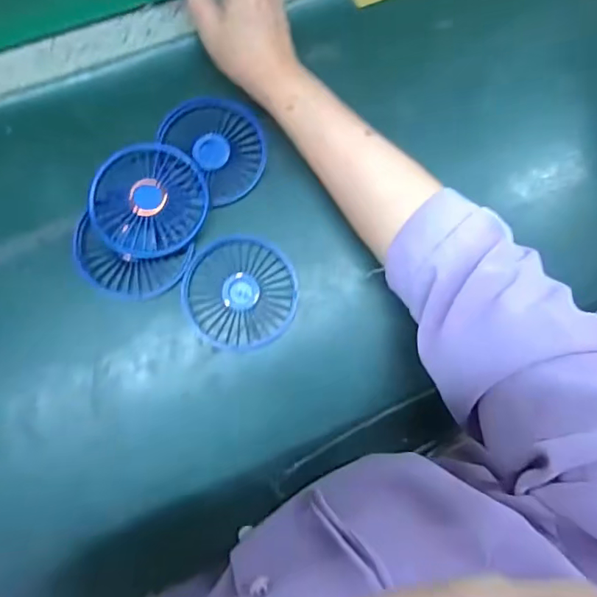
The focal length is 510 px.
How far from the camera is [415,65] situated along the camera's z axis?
0.436m

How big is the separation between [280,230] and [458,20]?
0.837 feet

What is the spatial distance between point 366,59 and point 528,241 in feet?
0.709

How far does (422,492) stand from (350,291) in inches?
6.93

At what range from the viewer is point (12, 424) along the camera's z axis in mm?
489

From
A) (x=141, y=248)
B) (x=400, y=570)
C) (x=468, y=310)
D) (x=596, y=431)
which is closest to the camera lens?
(x=596, y=431)

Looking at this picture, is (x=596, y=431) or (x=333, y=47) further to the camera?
(x=333, y=47)

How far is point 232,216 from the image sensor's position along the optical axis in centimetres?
40.2

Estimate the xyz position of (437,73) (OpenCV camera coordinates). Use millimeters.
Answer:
(125, -203, 436)

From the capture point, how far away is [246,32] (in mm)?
364

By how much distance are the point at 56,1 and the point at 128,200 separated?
723mm

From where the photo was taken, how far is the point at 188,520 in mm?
387

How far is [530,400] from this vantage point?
25.6 cm

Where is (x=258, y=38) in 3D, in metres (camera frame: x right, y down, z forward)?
(-0.030, -0.194, 0.364)

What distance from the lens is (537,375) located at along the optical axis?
259mm

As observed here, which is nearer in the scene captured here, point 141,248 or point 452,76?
point 141,248

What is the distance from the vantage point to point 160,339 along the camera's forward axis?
0.409 m

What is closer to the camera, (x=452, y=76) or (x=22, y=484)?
(x=452, y=76)

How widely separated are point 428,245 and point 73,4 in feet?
2.879

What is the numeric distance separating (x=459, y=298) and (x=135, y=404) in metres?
0.266

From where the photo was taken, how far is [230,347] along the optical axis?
16.00 inches

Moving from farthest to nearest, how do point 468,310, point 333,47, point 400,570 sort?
point 333,47 > point 468,310 > point 400,570

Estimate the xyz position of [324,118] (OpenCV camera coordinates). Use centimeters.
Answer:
(1.9, -13.4, 36.8)
